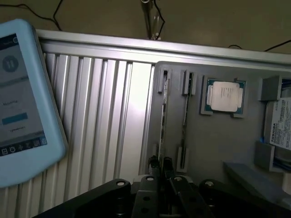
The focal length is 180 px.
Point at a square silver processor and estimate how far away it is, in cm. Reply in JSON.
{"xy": [224, 96], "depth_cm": 25.5}
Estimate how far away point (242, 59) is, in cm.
27.3
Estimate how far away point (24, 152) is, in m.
0.256
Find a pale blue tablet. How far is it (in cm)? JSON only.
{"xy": [22, 99], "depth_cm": 25.3}
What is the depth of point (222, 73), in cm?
26.7
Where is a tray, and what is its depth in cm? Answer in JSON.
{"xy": [204, 136], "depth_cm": 27.0}
